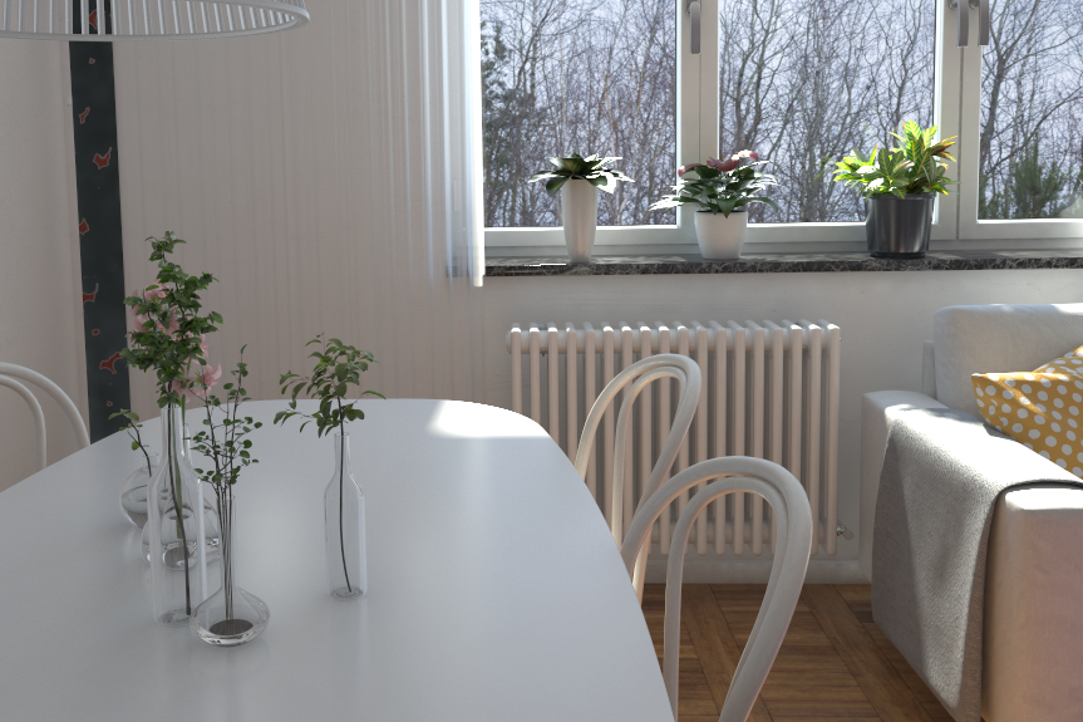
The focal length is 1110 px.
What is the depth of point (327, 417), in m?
1.215
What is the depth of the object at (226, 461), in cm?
113.6
